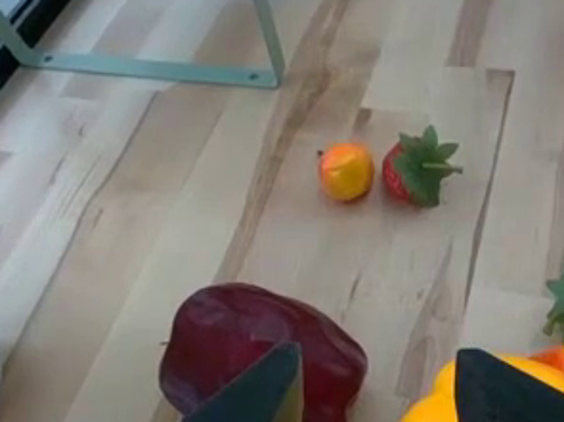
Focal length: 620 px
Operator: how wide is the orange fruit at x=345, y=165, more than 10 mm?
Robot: yes
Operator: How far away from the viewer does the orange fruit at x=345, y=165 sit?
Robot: I'd estimate 12.8 in.
